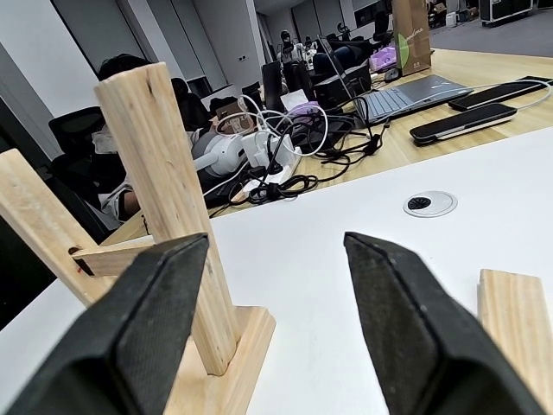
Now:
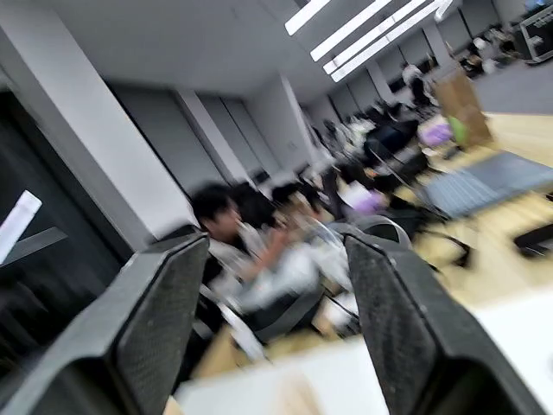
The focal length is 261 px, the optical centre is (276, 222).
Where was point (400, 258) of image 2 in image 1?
on the gripper
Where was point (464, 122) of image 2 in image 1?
[410, 44]
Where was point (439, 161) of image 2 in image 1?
[380, 84]
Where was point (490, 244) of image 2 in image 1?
[395, 139]
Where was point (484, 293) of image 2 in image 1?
[378, 170]
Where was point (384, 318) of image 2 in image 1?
on the gripper
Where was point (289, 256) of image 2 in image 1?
[215, 139]
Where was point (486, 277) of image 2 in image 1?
[384, 160]
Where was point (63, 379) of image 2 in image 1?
on the gripper
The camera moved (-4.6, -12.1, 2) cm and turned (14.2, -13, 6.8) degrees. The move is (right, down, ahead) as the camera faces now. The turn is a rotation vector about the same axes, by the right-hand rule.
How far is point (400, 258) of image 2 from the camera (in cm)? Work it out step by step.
Same point in image 1: it moves with the camera, so can't triangulate
Estimated depth ≈ 6.9 cm
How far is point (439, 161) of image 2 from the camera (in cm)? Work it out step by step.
Same point in image 1: (380, 84)
Lens distortion: small
With the camera's turn undone = (380, 84) rotated by (-14.2, 13, -6.8) degrees = (427, 134)
Parallax in y = 134 - 161 = -27 px
Pixels from centre = 134 - 222 = -88 px
Depth = (focal length * move down - pixels from centre * move ahead) / parallax = (261 * (-12.1) - (-88) * 2) / (-27) = (-3158.1 - (-176)) / (-27) = -2982.1 / (-27) = 110.4 cm
